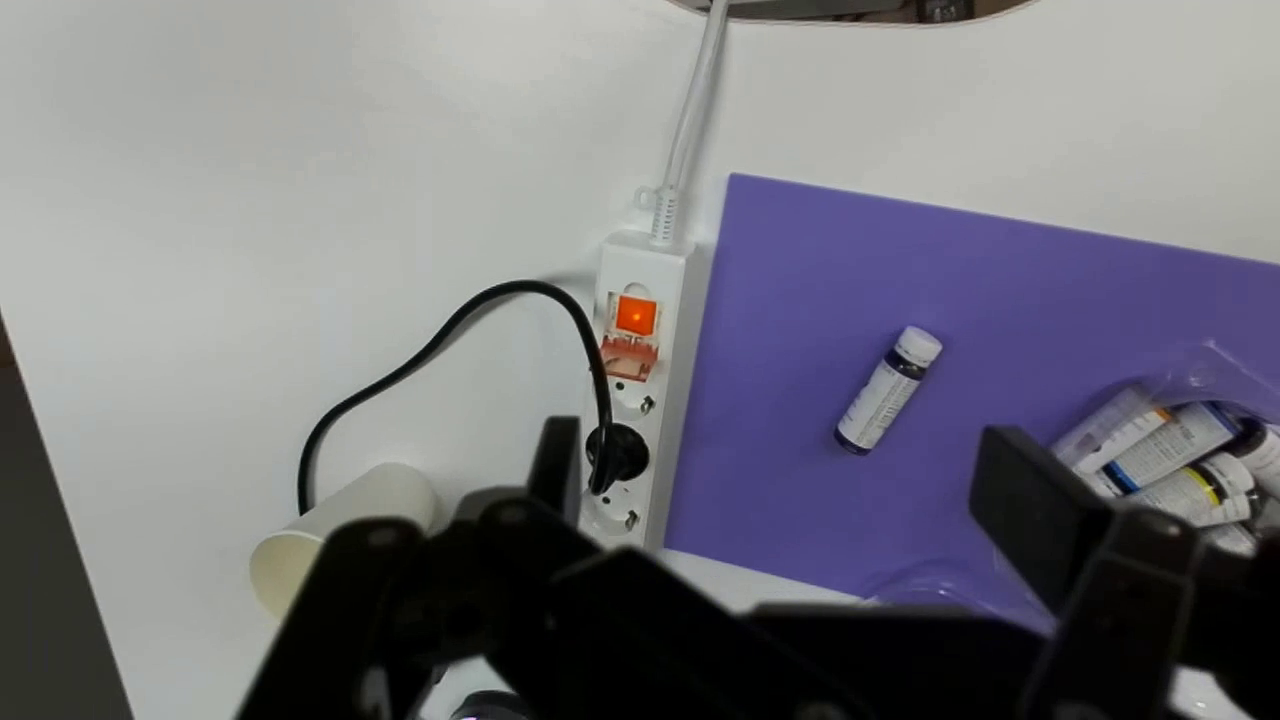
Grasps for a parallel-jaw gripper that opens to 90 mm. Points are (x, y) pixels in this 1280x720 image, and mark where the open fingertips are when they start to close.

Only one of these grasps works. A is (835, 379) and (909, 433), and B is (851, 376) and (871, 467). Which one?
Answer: A

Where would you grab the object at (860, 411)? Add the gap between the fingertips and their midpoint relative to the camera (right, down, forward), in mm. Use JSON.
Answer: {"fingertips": [[849, 372], [918, 406]], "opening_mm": 45, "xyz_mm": [140, 15, 430]}

